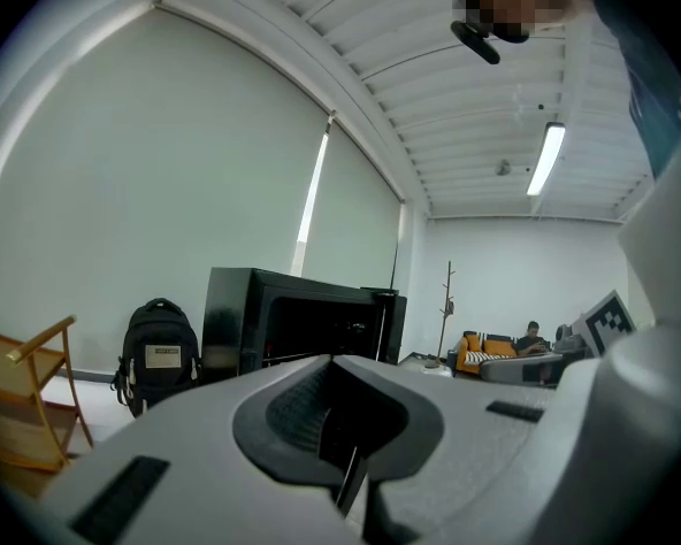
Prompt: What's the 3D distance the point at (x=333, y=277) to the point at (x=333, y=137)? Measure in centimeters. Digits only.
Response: 130.3

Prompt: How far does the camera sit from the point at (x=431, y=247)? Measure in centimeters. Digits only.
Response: 339.2

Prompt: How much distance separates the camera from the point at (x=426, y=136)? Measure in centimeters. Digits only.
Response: 173.8

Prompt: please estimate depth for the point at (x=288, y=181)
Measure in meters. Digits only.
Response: 1.066

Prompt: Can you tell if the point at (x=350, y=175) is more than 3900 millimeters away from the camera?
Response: No.

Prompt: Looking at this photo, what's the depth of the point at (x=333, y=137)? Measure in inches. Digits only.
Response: 53.9

